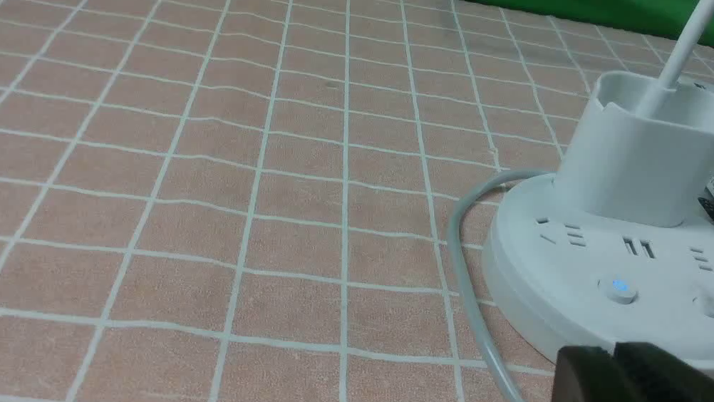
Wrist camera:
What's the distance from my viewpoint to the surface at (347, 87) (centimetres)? 45.6
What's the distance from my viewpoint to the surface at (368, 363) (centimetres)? 26.6
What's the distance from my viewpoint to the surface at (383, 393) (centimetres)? 25.6
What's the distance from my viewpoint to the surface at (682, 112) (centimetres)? 32.4
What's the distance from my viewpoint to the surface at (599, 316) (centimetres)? 26.6
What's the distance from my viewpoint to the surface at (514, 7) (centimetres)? 62.7
